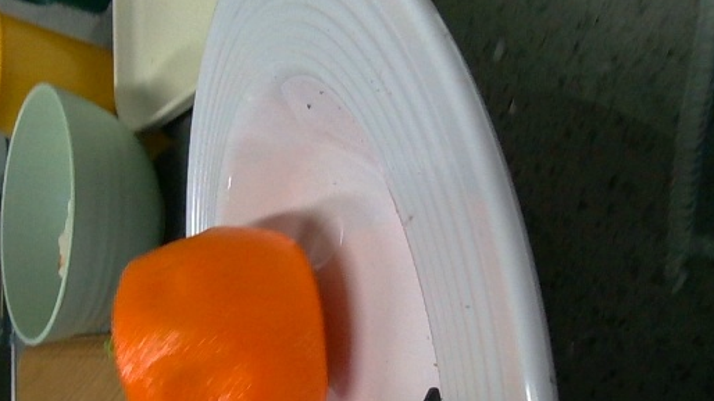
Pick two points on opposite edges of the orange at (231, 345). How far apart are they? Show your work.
Real span ≈ 5.6 cm
Edge pixels: (114, 355), (323, 338)
Apparent span = √((323 - 114)² + (355 - 338)²) = 210 px
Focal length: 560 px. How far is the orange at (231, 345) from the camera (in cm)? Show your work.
Depth = focal length × real span / apparent span = 560 × 5.6 / 210 = 14.9 cm
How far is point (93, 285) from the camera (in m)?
0.259
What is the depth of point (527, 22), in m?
0.154
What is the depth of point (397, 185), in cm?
8.5
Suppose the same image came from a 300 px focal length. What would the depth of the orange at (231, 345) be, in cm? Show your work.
Depth = focal length × real span / apparent span = 300 × 5.6 / 210 = 8.0 cm
